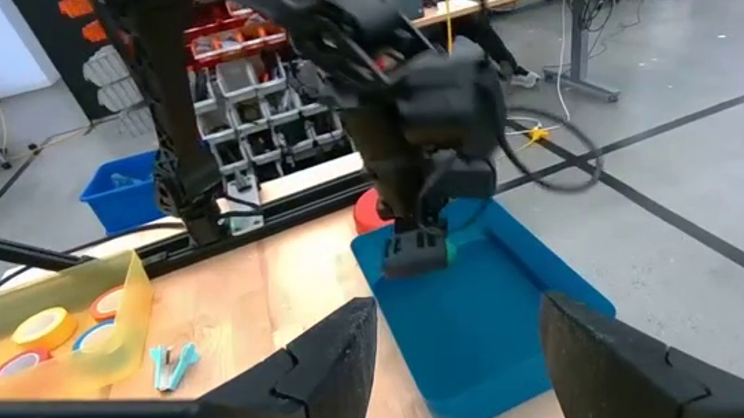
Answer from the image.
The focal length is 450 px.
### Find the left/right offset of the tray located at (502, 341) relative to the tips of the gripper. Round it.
3 inches to the right.

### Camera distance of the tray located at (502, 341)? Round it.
18 inches.

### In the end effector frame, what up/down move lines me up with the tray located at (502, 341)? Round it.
8 inches down.

